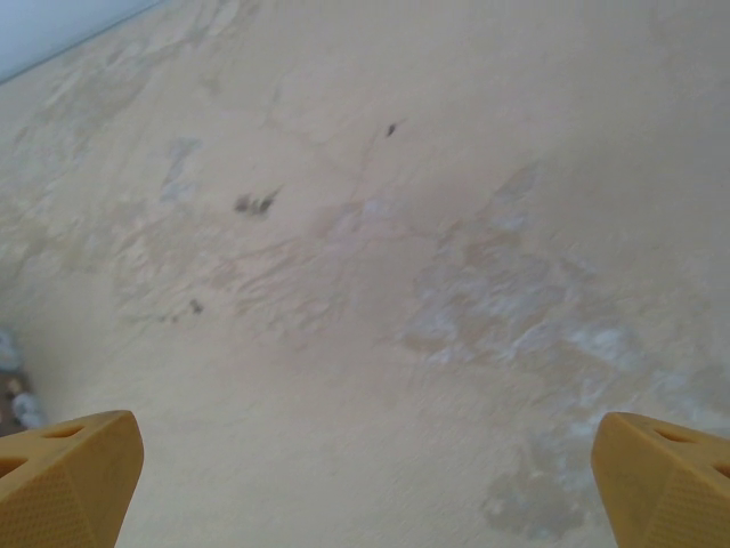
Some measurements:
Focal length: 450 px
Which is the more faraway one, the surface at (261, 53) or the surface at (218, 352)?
the surface at (261, 53)

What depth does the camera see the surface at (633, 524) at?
around 8.2 cm

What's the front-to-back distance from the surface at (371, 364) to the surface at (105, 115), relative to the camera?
around 16.1 cm

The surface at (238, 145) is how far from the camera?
around 31.8 cm

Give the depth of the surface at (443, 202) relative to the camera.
around 24.8 cm

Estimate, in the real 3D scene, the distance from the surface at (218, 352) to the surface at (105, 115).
around 26.6 cm

